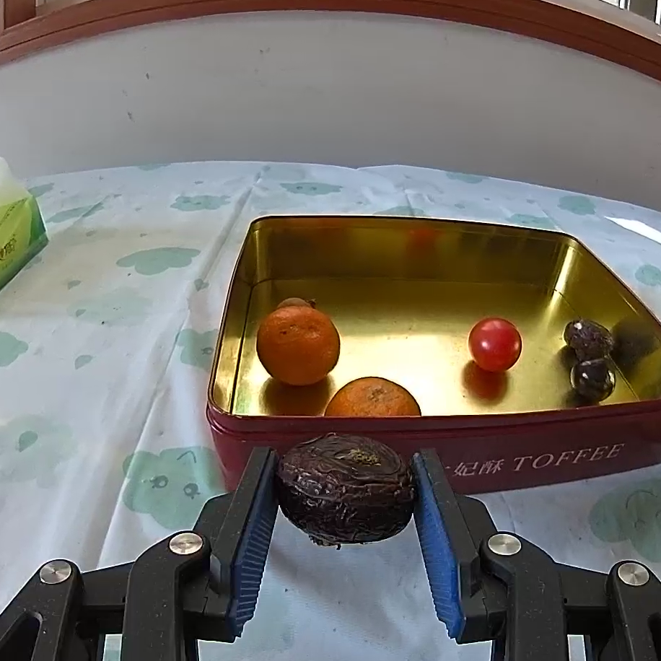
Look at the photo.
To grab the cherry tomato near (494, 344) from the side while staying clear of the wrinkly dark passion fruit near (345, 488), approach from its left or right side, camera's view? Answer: Right.
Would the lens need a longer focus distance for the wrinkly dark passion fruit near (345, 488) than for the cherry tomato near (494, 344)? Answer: No.
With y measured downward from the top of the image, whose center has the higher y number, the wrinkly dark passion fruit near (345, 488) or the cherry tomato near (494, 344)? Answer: The wrinkly dark passion fruit.
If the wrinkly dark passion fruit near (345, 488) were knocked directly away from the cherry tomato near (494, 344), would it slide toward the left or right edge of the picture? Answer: Left.
